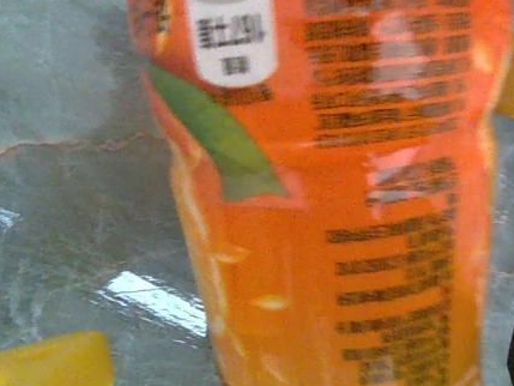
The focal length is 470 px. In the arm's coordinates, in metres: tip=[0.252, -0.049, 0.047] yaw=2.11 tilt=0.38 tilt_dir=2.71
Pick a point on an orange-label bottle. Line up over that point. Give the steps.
Orange-label bottle: pixel (322, 37)
Spot straight below the gripper: (308, 342)
Gap right in the image ~ -0.005 m (measured parallel to the ground, though from here the point appears right of the landing spot)
Gap up in the image ~ 0.058 m
Image right, in the arm's axes = (cos(yaw), sin(yaw)) = (cos(2.11), sin(2.11)) = (-0.513, 0.858)
Image up, in the arm's axes = (-sin(yaw), cos(yaw)) = (-0.858, -0.513)
Move = gap right * image right + gap up * image up = -0.005 * (-0.513, 0.858) + 0.058 * (-0.858, -0.513) = (-0.047, -0.034) m
New position = tip + move = (0.252, -0.049) + (-0.047, -0.034) = (0.205, -0.083) m
Distance to move = sqrt((-0.047)**2 + (-0.034)**2) = 0.058 m
Lined up before moving (within 0.02 m)? 0.058 >= 0.02, so no
